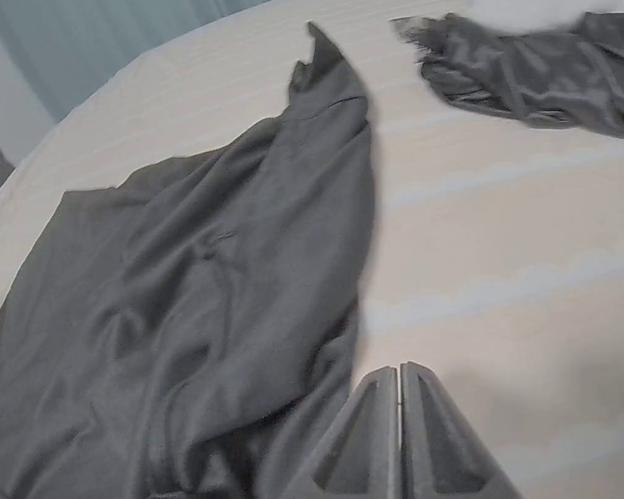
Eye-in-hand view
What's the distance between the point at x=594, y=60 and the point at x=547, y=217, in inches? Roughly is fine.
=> Looks like 5 in.
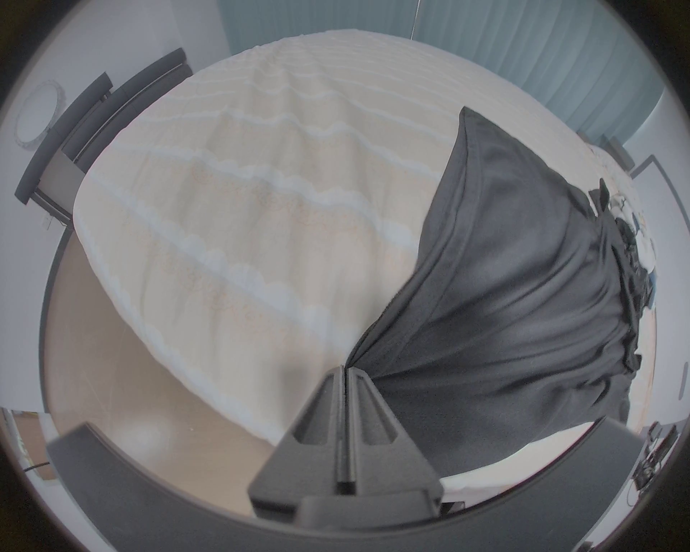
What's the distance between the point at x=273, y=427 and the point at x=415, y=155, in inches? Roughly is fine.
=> Looks like 9 in.
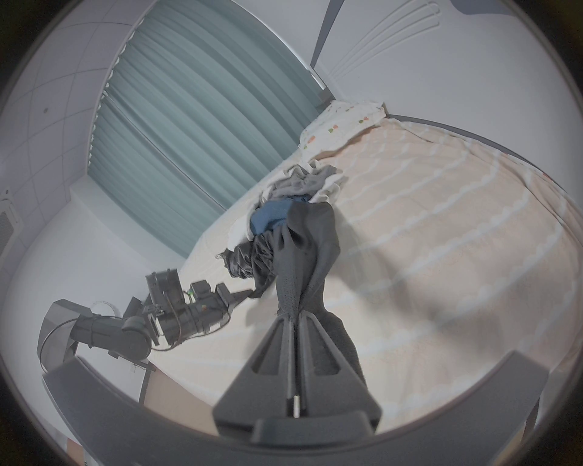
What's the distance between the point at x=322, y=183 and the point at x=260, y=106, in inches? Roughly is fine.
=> Looks like 53 in.
